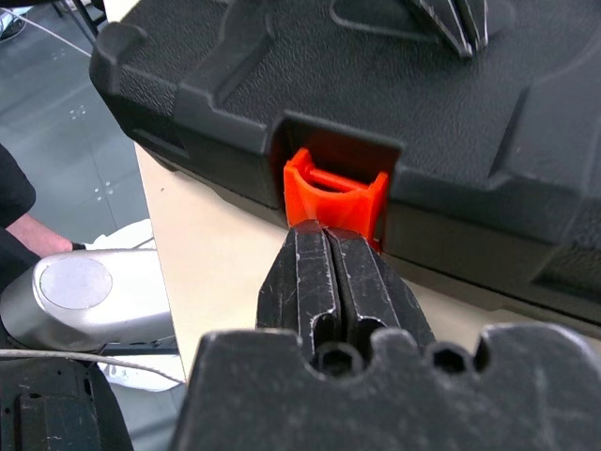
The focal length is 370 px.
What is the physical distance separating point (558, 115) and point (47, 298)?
32.9 centimetres

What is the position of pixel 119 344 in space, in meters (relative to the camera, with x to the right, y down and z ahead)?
(-0.153, 0.105, 0.326)

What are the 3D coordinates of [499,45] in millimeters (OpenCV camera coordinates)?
(56, -49, 102)

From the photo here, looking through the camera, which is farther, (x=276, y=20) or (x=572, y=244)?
(x=276, y=20)

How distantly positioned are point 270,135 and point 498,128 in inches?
2.32

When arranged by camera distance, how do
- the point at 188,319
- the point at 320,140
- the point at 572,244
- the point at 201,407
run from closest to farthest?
the point at 201,407
the point at 572,244
the point at 320,140
the point at 188,319

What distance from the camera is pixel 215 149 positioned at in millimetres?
124

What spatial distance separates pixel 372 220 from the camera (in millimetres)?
100

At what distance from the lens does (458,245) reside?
98 millimetres

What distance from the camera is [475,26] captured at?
98 millimetres

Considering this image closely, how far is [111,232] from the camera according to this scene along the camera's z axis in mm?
1189

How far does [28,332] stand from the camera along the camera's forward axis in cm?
28.1

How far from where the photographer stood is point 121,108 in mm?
149

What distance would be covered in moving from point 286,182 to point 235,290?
6.9cm

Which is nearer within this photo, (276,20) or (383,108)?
(383,108)

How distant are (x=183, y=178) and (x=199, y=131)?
0.082m

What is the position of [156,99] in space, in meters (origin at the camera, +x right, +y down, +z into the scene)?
(-0.049, -0.044, 0.133)

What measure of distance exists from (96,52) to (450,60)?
132 millimetres

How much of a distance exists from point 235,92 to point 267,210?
0.155ft

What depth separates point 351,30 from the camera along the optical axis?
117 millimetres

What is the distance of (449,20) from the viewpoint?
0.098 meters

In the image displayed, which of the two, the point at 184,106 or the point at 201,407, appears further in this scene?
the point at 184,106

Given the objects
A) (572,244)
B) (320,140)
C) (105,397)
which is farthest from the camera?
(105,397)
